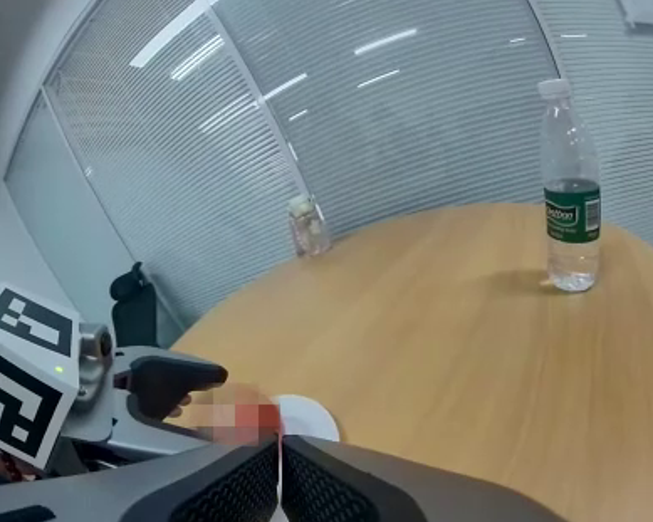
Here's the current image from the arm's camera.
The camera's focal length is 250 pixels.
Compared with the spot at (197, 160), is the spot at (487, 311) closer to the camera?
yep
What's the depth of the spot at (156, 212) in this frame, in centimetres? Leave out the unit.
107.3
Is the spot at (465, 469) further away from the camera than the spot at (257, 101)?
nope
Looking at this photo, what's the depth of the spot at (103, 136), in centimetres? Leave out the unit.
95.4
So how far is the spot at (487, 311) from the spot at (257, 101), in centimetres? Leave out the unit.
97.7
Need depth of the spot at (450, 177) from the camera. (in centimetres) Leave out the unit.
88.0
